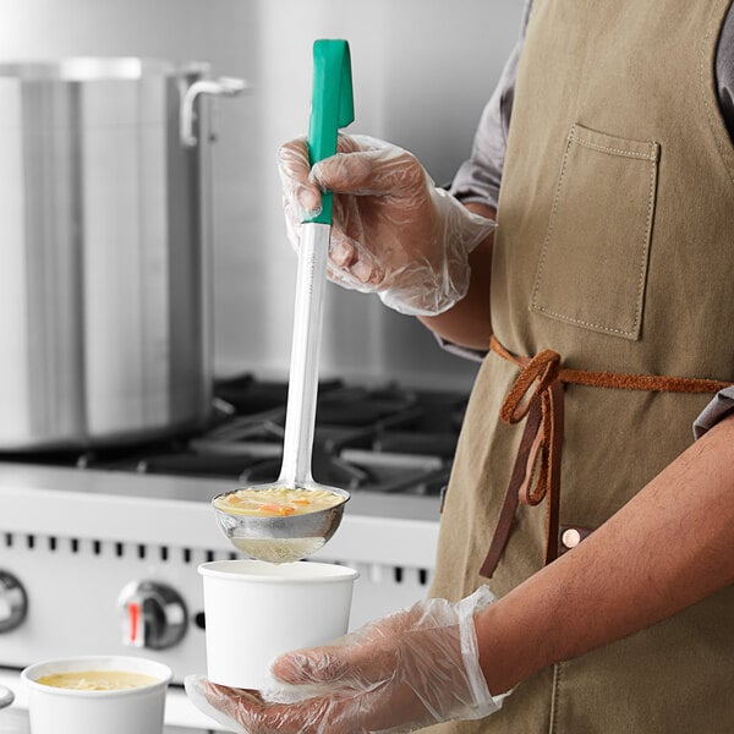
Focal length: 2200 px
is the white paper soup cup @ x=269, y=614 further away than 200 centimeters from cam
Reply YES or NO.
NO.
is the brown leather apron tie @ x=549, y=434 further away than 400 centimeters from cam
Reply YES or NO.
NO.
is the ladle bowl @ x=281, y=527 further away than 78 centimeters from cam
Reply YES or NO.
YES.
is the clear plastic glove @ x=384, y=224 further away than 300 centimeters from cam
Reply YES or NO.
NO.
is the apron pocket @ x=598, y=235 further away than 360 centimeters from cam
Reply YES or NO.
NO.
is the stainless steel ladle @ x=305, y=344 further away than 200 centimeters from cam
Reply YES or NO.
NO.
